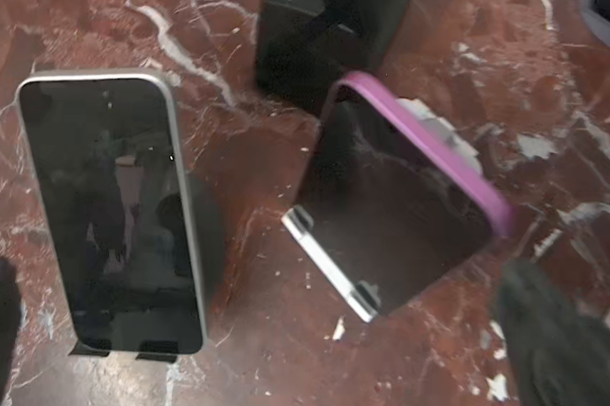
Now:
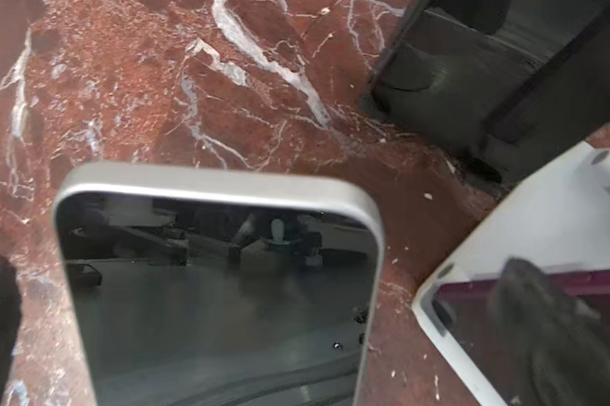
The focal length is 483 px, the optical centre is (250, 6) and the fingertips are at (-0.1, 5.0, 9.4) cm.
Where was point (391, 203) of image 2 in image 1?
[279, 157]
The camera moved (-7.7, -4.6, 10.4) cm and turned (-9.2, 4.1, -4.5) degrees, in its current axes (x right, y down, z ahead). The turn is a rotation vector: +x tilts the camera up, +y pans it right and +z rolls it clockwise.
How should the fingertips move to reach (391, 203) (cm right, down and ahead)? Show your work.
Same point in image 1: (279, 157)
Lens distortion: small
Without the rotation = (279, 157) rotated by (9.2, -4.1, 4.5) degrees = (235, 76)
Shift in x = 235 − 391 = -156 px
Pixels from centre = 235 − 250 = -15 px
Depth = (focal length × move right − pixels from centre × move ahead) ÷ shift = (483 × (-7.7) − (-15) × 10.4) ÷ (-156) = (-3719.1 − (-156)) ÷ (-156) = -3563.1 ÷ (-156) = 22.8 cm
Right of the camera ≈ 6.7 cm
Down from the camera ≈ 8.8 cm
From the fingertips = (right, down, depth) − fingertips = (6.7, 8.8, 22.8) − (-0.1, 5.0, 9.4) = (6.8, 3.8, 13.4) cm
Between the fingers? no
